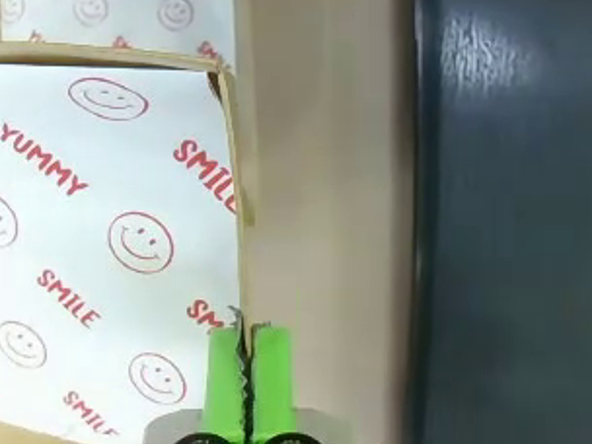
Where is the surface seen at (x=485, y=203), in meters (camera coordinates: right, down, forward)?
(0.105, -0.009, 0.381)

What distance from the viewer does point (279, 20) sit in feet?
1.146

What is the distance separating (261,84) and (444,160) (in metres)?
0.105

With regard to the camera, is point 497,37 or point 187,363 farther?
point 497,37

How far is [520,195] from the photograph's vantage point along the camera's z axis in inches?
14.97

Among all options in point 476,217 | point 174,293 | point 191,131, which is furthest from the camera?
point 476,217

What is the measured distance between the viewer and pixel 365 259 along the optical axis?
0.397m

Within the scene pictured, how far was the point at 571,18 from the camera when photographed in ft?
1.143

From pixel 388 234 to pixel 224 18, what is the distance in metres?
0.148

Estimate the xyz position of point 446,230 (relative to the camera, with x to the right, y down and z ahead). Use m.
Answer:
(0.084, 0.005, 0.385)

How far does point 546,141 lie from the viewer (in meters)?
0.371

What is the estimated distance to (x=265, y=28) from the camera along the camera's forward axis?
0.350 metres

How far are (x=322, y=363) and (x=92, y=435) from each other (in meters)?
0.247

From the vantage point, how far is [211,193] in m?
0.149

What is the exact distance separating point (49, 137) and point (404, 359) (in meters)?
0.320

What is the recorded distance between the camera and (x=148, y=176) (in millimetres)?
147

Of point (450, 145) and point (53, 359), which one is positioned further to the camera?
point (450, 145)
